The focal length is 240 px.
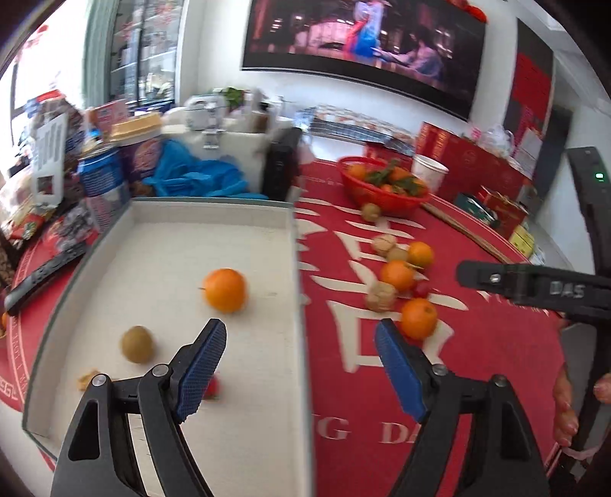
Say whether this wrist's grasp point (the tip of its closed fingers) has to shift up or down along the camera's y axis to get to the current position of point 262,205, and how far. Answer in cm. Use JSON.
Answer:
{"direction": "up", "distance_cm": 9.7}

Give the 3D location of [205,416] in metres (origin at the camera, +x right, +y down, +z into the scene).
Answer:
(-0.061, 0.101, 0.119)

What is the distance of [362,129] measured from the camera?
1321 millimetres

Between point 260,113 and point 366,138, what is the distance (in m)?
1.367

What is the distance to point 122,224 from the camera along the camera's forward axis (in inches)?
8.59

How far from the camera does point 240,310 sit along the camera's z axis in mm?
187

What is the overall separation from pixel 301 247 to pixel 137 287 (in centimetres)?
18.0

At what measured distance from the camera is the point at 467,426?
0.121 m

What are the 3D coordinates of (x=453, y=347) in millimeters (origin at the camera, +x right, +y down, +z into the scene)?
(150, 84, 182)

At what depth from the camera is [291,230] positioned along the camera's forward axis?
0.225 m

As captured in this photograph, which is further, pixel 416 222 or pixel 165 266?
pixel 416 222

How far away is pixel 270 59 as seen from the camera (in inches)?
49.32

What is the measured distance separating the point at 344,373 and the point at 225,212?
0.203 m

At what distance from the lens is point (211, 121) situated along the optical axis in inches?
9.72

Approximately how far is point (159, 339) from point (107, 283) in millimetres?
97

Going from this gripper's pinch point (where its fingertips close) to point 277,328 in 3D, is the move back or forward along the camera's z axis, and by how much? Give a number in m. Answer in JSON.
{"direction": "forward", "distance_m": 0.049}

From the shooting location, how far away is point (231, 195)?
0.272m

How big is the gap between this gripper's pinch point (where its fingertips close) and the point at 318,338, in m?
0.059

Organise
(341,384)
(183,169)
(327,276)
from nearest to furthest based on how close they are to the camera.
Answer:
(341,384)
(327,276)
(183,169)

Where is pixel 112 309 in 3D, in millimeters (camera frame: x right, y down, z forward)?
(-170, 44, 160)

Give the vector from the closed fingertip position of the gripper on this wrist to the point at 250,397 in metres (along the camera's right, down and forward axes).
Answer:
(-0.033, 0.056, 0.005)

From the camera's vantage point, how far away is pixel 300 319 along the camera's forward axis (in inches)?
5.95

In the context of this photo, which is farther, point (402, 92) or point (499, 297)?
point (402, 92)

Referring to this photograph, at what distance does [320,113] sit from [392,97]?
65.8cm

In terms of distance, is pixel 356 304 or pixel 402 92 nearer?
pixel 356 304

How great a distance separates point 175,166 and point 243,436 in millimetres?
318

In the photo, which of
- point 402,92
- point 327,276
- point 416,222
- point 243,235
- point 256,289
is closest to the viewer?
point 256,289
